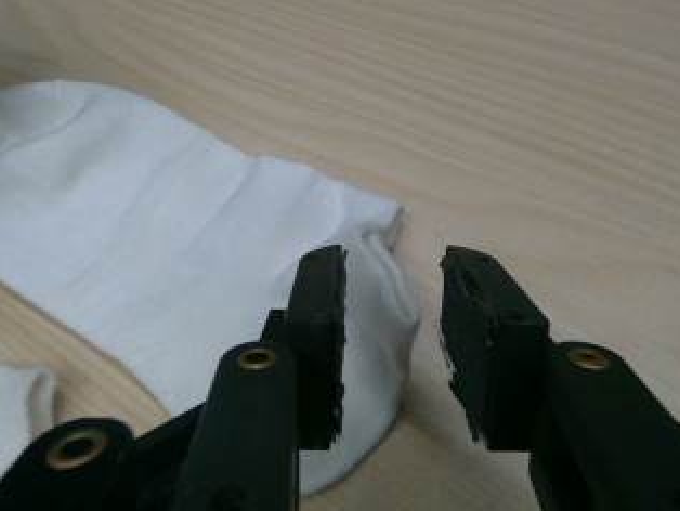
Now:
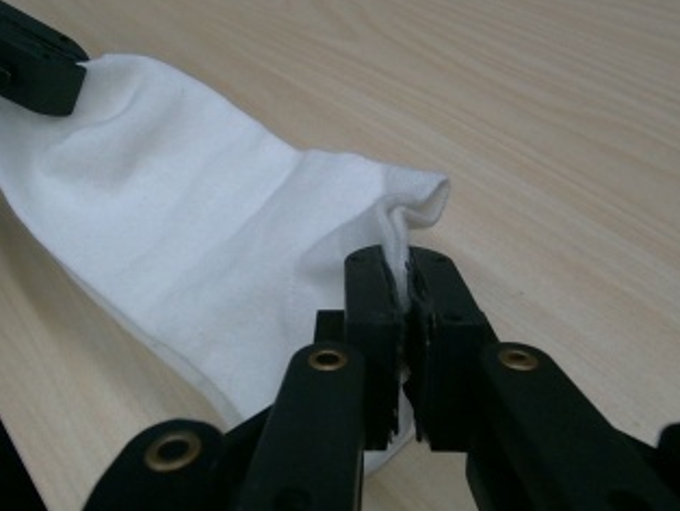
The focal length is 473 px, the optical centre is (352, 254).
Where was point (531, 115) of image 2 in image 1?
[267, 138]
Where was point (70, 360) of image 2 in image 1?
out of view
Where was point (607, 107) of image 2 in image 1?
[361, 115]
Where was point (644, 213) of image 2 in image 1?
[395, 256]
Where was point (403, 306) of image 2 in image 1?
on the gripper
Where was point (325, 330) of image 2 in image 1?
on the gripper
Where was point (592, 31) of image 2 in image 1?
[351, 19]
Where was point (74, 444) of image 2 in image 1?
out of view
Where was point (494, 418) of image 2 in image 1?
on the gripper
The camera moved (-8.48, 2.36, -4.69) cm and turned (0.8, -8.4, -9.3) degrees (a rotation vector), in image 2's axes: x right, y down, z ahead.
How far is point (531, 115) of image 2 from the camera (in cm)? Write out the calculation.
Same point in image 1: (267, 138)
Lens distortion: small
Corrected for the turn = (267, 138) rotated by (-0.8, 8.4, 9.3) degrees = (356, 140)
Parallax in x = 356 − 531 = -175 px
Pixels from centre = 356 − 352 = 4 px
Depth = (focal length × move right − pixels from centre × move ahead) / parallax = (473 × (-8.48) − 4 × (-4.69)) / (-175) = (-4011.04 − (-18.76)) / (-175) = -3992.28 / (-175) = 22.8 cm
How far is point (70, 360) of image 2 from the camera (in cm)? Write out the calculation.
Same point in image 1: out of view, so can't triangulate
Depth ≈ 17.5 cm
